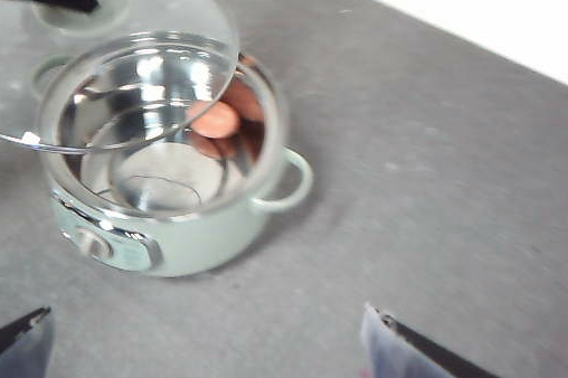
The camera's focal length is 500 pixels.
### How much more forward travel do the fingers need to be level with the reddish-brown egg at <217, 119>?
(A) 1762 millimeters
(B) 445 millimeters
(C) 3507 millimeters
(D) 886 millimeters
(B)

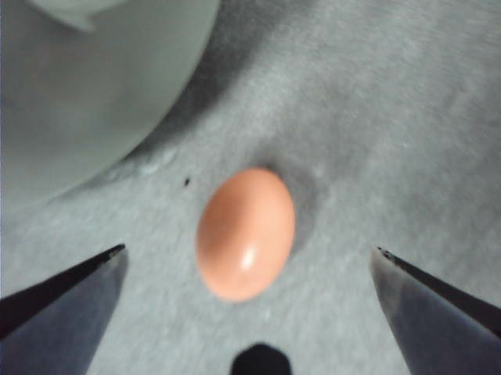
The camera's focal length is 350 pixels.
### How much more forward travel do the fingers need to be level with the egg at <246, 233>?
14 millimeters

